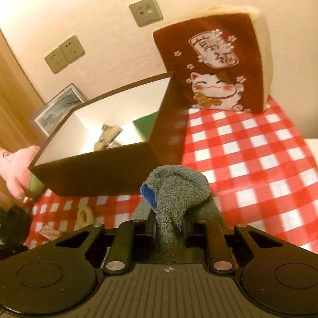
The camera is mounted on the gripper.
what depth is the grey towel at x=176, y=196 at about 122 mm
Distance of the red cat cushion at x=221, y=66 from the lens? about 320 mm
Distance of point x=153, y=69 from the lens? about 581 mm
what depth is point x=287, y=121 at about 300 mm
